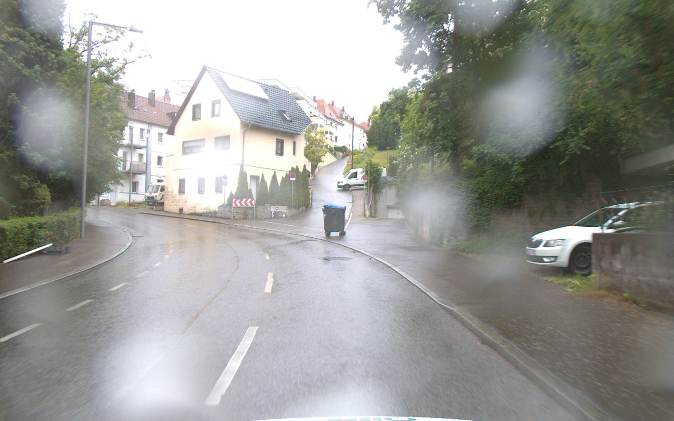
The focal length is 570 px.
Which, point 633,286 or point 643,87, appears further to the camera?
point 633,286

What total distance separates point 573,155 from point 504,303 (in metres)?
9.79

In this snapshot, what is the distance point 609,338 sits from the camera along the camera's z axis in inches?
250

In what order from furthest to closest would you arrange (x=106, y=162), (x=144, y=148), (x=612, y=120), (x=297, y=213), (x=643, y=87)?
1. (x=144, y=148)
2. (x=297, y=213)
3. (x=106, y=162)
4. (x=612, y=120)
5. (x=643, y=87)

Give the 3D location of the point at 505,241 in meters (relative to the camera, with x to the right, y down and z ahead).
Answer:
(5.21, 1.05, 18.15)

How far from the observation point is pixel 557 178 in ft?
59.0

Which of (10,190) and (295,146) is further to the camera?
(295,146)

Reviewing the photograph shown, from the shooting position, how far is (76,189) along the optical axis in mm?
25083

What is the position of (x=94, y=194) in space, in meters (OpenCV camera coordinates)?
(-11.68, -0.57, 26.65)

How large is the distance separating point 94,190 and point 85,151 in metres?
2.99

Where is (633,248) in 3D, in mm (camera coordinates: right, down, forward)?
(4445, 599, 8670)

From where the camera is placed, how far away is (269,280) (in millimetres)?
12007

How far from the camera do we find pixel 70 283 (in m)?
11.6

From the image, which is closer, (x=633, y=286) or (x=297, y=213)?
(x=633, y=286)

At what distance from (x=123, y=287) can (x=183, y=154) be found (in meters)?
39.4

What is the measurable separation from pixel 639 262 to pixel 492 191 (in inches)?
395

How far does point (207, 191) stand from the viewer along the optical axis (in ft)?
153

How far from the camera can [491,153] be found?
16500 millimetres

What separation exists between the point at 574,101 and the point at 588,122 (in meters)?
11.3

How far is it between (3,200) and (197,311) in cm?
1113

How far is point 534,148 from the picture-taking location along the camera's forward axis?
54.4ft

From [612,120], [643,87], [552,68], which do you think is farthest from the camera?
[612,120]

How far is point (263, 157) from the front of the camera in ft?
152
